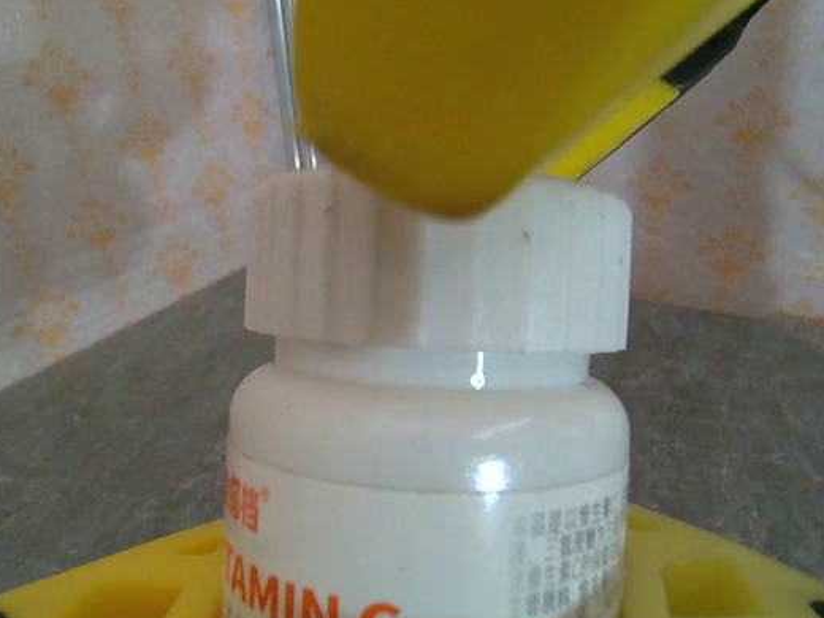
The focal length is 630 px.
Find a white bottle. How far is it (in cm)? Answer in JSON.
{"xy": [428, 447], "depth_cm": 5.0}
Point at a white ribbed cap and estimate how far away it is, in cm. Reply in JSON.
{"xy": [350, 268], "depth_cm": 5.2}
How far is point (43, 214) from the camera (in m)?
0.509
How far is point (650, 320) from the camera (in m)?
0.551
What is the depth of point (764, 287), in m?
0.590
